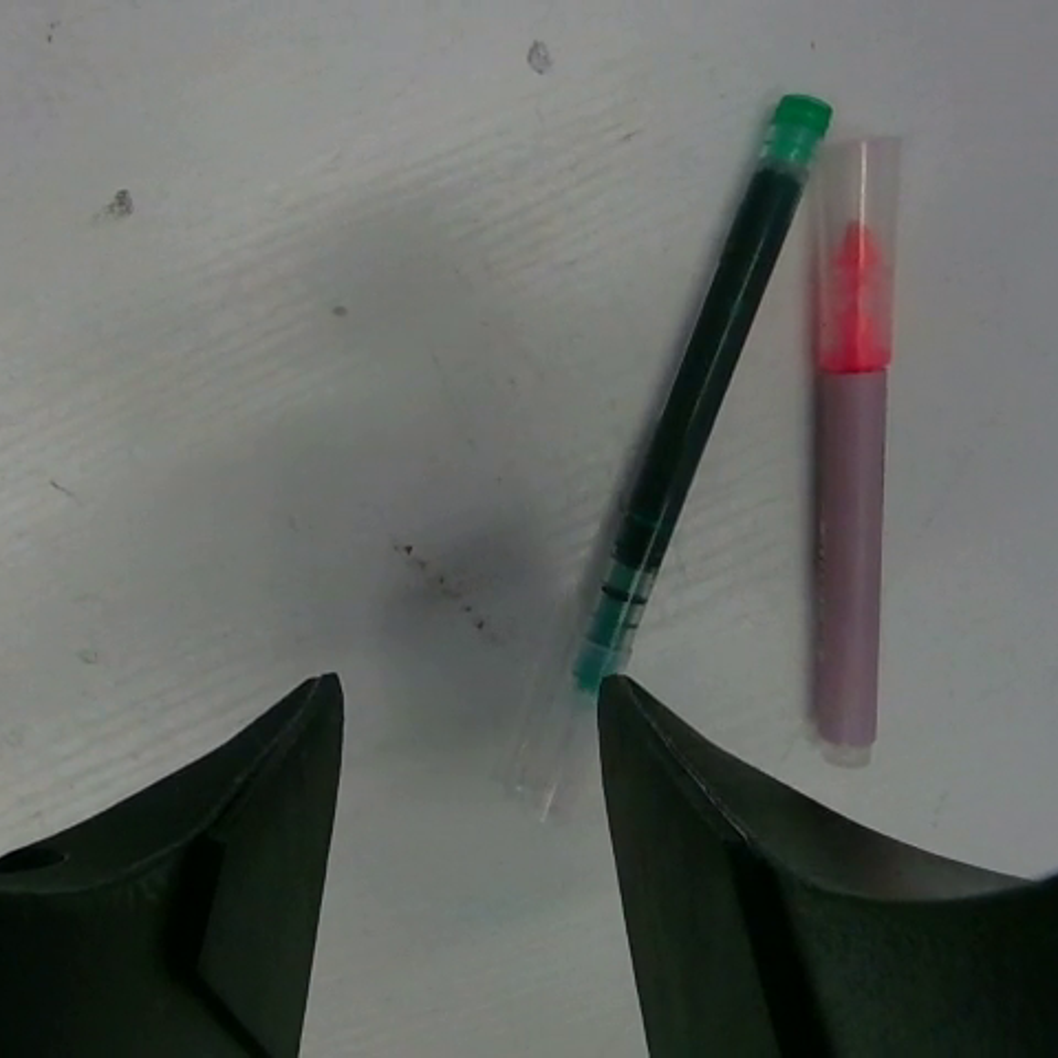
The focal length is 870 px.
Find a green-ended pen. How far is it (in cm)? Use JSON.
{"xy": [799, 126], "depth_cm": 14.6}
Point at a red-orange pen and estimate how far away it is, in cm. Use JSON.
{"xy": [858, 181], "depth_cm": 15.1}
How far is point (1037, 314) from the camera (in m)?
0.17
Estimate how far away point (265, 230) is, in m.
0.15
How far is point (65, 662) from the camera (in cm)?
16.8
